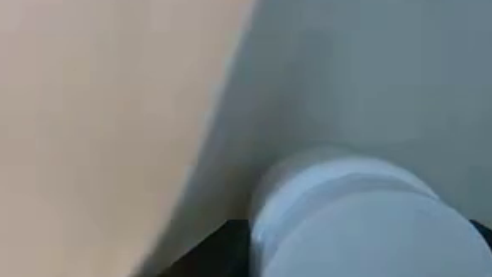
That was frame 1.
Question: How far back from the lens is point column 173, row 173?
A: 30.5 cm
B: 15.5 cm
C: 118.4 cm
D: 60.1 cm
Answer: B

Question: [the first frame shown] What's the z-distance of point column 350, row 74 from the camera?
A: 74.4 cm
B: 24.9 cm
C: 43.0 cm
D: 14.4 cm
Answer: D

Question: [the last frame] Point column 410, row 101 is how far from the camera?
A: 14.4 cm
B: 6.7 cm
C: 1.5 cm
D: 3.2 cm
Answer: A

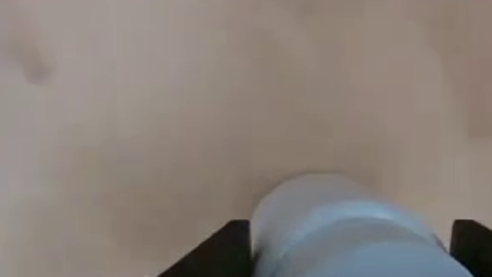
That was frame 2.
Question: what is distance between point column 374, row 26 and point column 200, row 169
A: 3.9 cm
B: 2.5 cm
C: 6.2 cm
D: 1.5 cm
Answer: C

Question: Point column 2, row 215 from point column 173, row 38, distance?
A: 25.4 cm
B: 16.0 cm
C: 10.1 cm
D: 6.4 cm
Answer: D

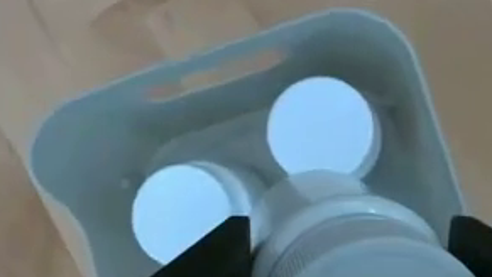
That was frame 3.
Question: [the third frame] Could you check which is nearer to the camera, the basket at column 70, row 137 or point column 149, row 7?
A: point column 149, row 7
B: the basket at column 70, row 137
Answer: B

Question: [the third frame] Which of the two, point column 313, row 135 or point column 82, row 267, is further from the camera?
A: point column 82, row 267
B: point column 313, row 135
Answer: A

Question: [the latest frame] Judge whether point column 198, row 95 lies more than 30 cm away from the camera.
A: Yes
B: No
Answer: B

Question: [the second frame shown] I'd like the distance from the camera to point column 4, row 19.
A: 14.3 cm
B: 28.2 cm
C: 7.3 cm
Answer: A

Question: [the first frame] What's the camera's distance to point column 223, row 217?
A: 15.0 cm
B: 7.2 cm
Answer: A

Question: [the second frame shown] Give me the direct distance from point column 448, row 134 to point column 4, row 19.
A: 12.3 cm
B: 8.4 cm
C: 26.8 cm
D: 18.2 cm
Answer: A

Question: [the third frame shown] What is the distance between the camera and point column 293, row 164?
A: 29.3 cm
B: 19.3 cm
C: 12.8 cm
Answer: B

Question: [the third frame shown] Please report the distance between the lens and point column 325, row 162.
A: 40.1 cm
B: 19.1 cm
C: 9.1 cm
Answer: B

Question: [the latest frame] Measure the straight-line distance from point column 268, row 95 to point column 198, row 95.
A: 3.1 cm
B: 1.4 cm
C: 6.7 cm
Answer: A

